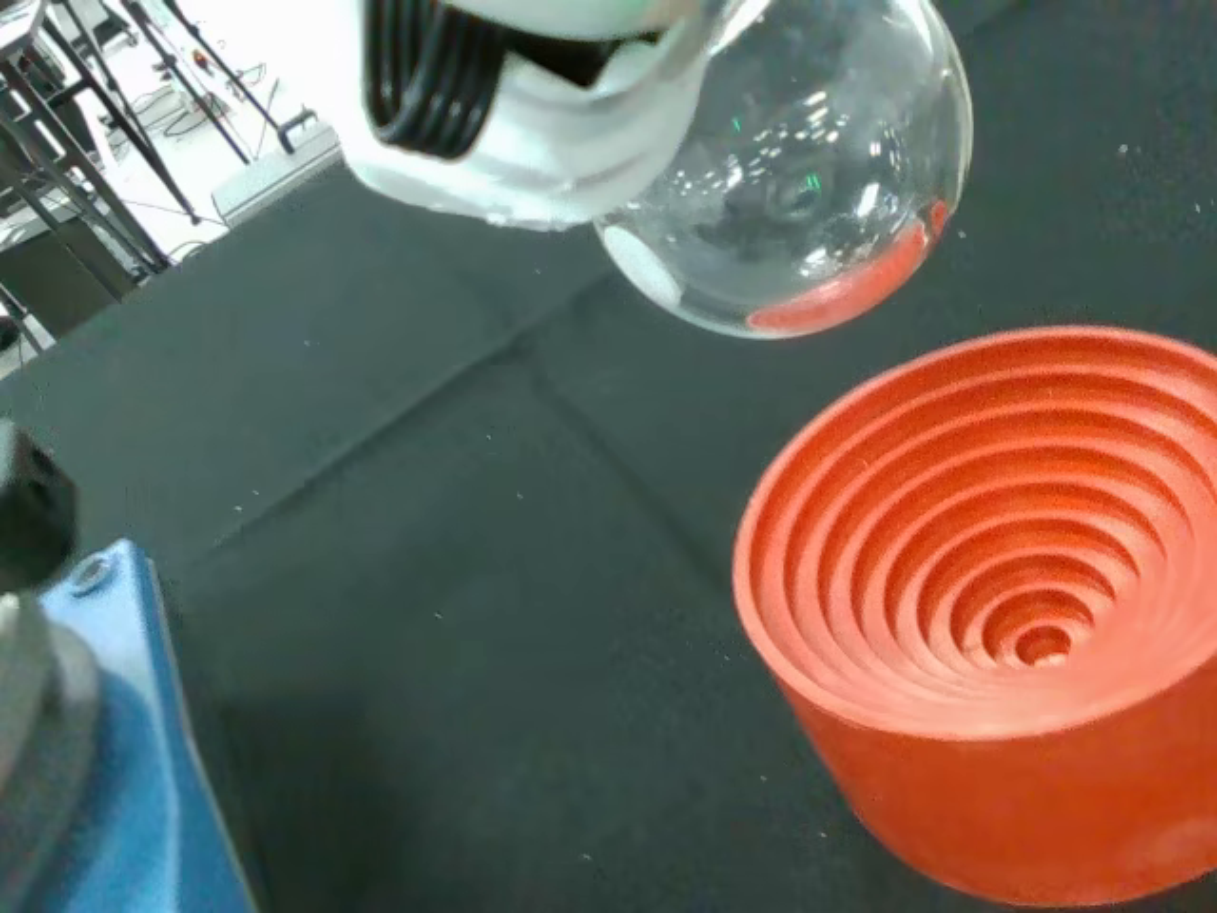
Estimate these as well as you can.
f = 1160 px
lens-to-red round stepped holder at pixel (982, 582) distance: 22.7 centimeters
